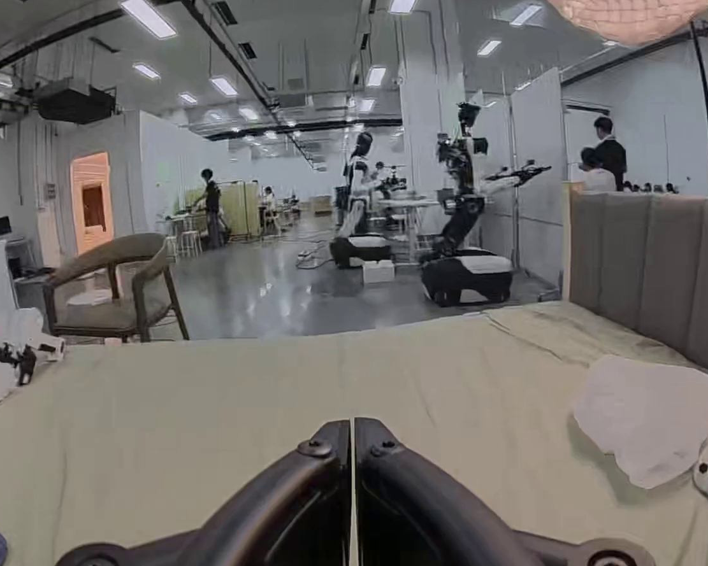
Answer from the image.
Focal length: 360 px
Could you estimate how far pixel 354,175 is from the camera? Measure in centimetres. 400.2 centimetres.
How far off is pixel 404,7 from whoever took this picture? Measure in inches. 151.5 inches.
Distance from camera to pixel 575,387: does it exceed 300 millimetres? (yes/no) Yes.
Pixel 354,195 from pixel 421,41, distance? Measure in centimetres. 357.2 centimetres.
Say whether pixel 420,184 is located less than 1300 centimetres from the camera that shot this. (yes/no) Yes.
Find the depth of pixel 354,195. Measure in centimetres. 407.3 centimetres.
